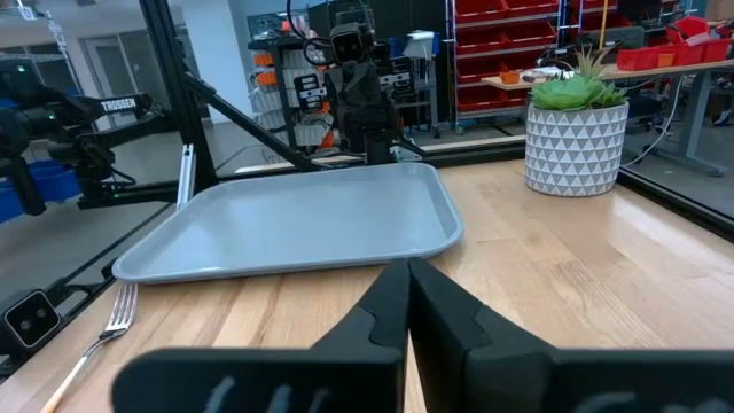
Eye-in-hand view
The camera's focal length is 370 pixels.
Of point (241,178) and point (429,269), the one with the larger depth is point (241,178).
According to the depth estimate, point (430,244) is 464 millimeters from the camera.
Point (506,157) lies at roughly 732 millimeters from the camera.
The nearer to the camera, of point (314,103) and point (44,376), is point (44,376).
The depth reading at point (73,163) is 714 millimeters.
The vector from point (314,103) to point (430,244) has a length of 321 millimeters.
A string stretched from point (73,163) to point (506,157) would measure 841 millimeters.
